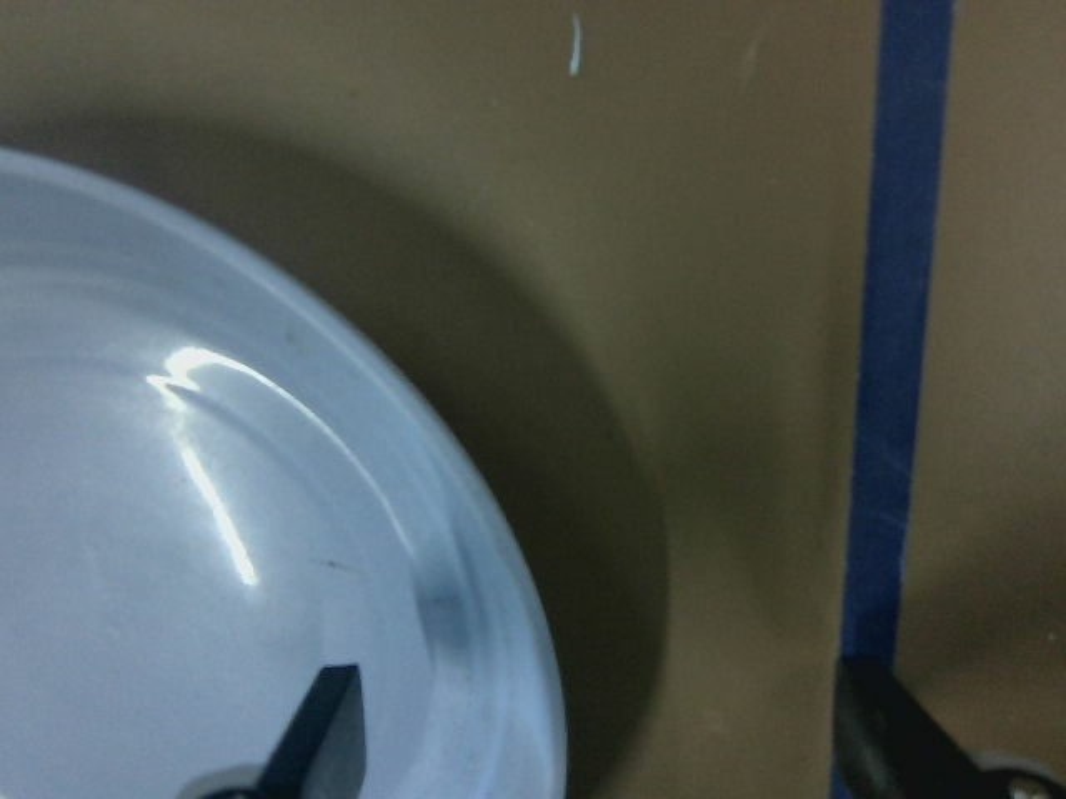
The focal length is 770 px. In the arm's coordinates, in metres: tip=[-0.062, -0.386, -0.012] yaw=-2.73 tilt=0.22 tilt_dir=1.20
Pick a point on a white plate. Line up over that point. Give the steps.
White plate: at (239, 506)
Spot straight below the gripper: (593, 678)
Error right in the image ≈ -0.068 m
Error up in the image ≈ 0.039 m
Image right, in the arm's axes = (cos(yaw), sin(yaw)) = (cos(-2.73), sin(-2.73)) = (-0.916, -0.400)
Image up, in the arm's axes = (-sin(yaw), cos(yaw)) = (0.400, -0.916)
Move = error right × image right + error up × image up = -0.068 × (-0.916, -0.400) + 0.039 × (0.400, -0.916) = (0.078, -0.009) m
Goal = tip + move = (-0.062, -0.386) + (0.078, -0.009) = (0.016, -0.395) m
Length of the move = √(0.078² + (-0.009)²) = 0.079 m
Lined up before moving (within 0.02 m)? 0.079 ≥ 0.02, so no
